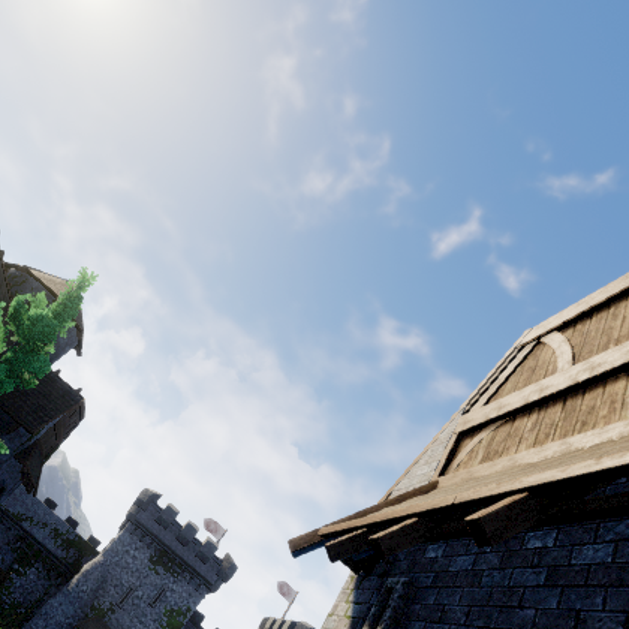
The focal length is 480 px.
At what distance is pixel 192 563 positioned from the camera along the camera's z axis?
43010 mm

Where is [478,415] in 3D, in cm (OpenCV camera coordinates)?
(233, 150, 699)

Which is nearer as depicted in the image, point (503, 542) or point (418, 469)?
point (503, 542)

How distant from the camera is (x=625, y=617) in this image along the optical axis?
10.1 feet

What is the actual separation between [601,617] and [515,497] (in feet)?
2.97

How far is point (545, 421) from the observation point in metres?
5.67

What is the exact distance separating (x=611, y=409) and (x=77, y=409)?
25120mm

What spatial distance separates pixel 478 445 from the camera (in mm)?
6550

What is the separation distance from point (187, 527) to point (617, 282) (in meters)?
45.8

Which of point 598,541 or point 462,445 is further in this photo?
point 462,445

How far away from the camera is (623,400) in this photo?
4849 mm

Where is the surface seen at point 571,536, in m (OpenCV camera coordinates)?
(2.08, 1.84, 3.95)

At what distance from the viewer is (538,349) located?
7.29m

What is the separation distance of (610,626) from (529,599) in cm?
75

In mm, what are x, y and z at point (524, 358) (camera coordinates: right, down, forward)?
(3118, 711, 7389)

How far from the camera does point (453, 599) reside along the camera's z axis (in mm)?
4485

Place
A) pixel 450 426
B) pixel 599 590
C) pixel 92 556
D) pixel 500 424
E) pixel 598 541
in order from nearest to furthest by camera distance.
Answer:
pixel 599 590 → pixel 598 541 → pixel 500 424 → pixel 450 426 → pixel 92 556

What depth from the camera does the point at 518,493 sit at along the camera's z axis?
352cm

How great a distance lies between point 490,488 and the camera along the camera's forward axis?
12.4ft

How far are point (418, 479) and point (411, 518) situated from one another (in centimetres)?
250

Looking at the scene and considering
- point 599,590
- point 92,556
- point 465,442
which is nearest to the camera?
point 599,590

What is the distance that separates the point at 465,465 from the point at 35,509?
48.7m
